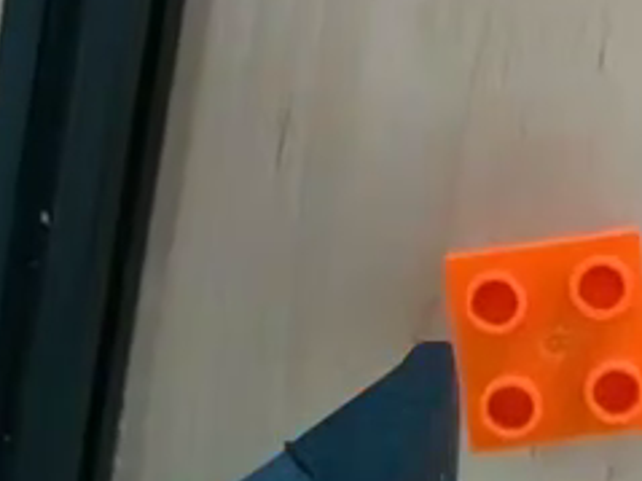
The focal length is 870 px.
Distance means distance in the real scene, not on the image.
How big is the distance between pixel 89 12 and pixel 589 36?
8.5cm

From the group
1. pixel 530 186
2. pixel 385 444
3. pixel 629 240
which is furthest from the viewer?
pixel 530 186

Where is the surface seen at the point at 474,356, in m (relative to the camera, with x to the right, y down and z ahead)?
(0.024, 0.018, 0.136)

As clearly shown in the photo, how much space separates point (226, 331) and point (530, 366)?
58 mm

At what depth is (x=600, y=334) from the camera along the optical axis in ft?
0.433

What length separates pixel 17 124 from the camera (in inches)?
6.28

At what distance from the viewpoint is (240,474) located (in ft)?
0.544

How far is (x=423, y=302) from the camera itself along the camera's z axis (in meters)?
0.157

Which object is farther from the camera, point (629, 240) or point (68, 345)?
point (68, 345)

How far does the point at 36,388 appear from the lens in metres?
0.161

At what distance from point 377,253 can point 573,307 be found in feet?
0.130

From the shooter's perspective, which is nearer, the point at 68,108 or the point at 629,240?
the point at 629,240

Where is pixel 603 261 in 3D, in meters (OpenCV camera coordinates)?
(0.043, 0.003, 0.129)

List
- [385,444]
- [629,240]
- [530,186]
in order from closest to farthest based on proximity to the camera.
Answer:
[385,444] → [629,240] → [530,186]

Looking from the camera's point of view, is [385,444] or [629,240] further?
[629,240]

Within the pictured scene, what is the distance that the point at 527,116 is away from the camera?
0.151 m

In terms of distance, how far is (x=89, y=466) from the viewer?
0.549ft

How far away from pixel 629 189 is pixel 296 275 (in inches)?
2.44

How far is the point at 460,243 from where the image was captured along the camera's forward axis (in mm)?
155

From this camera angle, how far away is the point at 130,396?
0.170m

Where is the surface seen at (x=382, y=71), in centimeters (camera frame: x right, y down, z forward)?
(1.2, -3.0, 15.7)

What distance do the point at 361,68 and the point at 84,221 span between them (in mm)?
54

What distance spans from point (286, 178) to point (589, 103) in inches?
2.21
